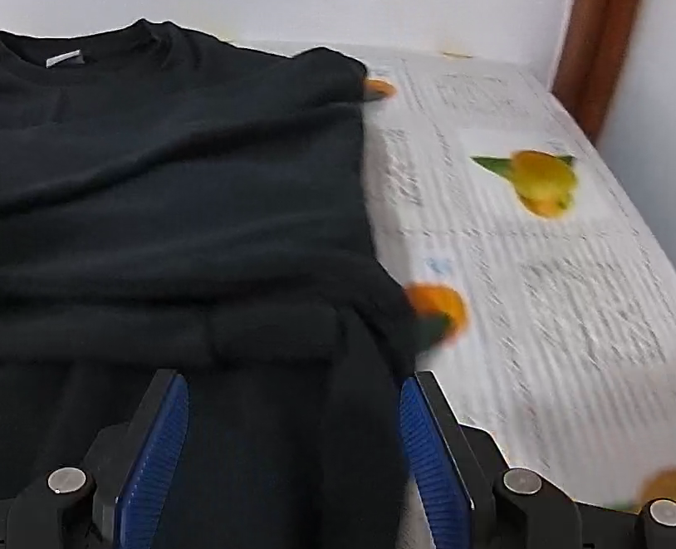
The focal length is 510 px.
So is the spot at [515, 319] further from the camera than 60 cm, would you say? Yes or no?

no

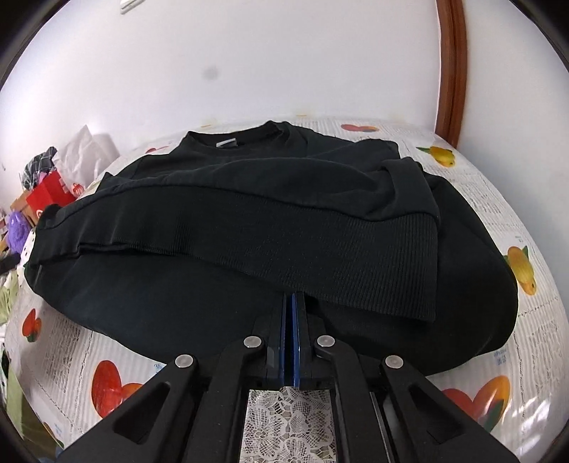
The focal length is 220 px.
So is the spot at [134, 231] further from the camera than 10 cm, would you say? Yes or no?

yes

